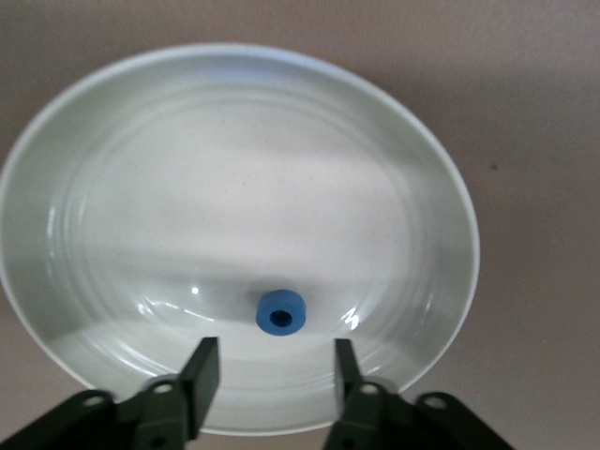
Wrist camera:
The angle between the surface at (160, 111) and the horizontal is 31 deg.
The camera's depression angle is 62 deg.
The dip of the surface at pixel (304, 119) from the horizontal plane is 16 deg.
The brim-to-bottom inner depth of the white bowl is 0.9 in.
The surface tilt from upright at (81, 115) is 37 deg.
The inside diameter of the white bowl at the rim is 7.4 in.
